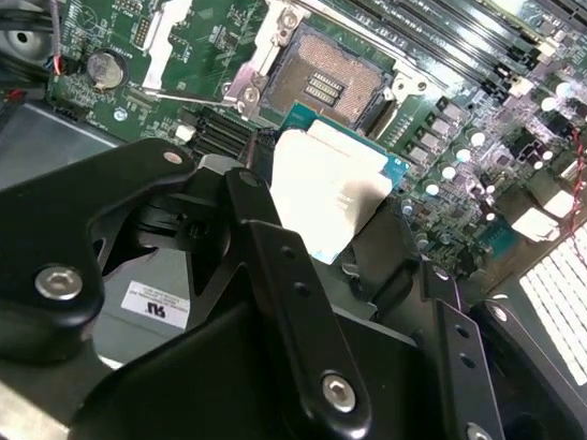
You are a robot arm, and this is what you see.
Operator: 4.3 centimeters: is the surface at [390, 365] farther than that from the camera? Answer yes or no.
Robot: Yes
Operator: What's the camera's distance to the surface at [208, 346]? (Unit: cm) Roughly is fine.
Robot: 7 centimeters
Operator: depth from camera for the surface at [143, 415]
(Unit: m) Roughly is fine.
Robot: 0.06 meters
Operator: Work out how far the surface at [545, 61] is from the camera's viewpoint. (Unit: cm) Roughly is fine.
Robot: 22 centimeters
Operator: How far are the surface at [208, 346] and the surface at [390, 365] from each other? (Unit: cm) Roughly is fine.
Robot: 4 centimeters
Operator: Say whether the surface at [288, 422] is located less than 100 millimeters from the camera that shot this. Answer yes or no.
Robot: Yes
